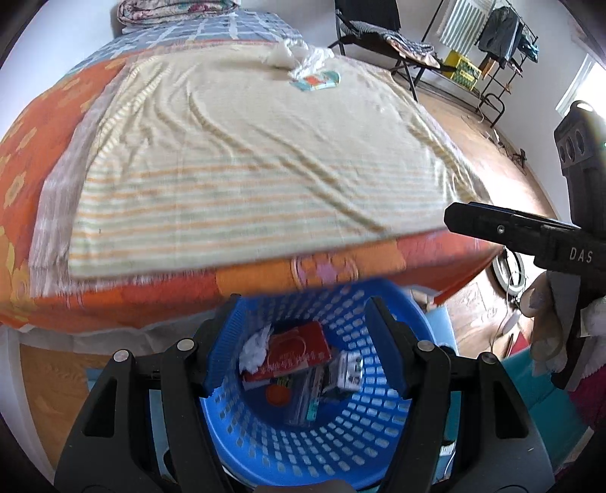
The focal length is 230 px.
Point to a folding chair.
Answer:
[374, 14]

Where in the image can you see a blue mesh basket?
(378,447)

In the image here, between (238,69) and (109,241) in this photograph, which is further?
(238,69)

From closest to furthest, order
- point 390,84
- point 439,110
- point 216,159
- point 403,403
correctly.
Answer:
1. point 216,159
2. point 403,403
3. point 390,84
4. point 439,110

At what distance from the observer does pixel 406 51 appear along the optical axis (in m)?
0.745

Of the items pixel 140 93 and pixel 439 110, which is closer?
pixel 140 93

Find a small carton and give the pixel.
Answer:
(350,370)

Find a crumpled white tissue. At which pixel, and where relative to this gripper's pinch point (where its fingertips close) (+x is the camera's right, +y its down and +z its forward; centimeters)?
[255,348], offset (-7.6, 13.8, 20.6)

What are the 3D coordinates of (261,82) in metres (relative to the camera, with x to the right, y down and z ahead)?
(-0.061, -0.229, 0.282)

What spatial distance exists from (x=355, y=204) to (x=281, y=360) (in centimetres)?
27.7

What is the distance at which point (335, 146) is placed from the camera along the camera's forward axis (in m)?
0.241

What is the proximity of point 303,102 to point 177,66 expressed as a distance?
242 millimetres

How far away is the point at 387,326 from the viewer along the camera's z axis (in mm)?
86

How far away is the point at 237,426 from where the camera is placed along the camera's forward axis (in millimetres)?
194

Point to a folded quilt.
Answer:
[170, 9]

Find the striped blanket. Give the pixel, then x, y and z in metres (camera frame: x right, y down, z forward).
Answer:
(246, 170), at (-0.051, -0.061, 0.197)

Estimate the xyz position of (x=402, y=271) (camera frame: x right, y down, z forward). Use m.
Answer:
(0.092, 0.030, 0.203)

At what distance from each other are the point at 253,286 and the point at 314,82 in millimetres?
320

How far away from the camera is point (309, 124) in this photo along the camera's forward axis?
25.0 cm

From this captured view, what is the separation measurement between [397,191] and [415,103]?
0.353 m

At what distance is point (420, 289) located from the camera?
0.420m

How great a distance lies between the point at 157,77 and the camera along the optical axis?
245 mm

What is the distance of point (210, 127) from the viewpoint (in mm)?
211
